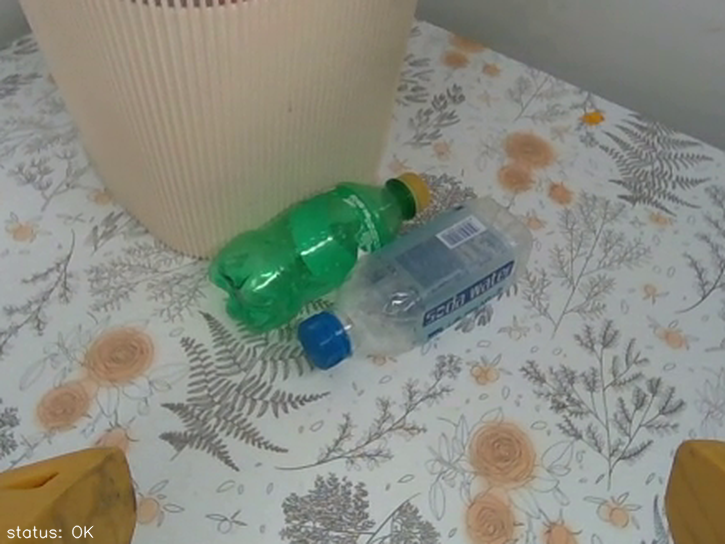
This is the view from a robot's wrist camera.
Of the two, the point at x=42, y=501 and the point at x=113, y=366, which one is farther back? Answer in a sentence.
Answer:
The point at x=113, y=366 is further away.
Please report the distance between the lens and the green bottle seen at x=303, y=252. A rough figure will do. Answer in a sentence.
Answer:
Its depth is about 0.40 metres.
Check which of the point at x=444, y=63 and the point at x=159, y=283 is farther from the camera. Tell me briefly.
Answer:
the point at x=444, y=63
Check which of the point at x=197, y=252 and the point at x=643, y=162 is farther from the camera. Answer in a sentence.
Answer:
The farther one is the point at x=643, y=162.
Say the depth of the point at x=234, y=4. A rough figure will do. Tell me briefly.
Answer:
Roughly 0.30 metres.
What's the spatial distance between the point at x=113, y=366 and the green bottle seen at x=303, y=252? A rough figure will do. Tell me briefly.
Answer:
Best guess: 0.13 metres.
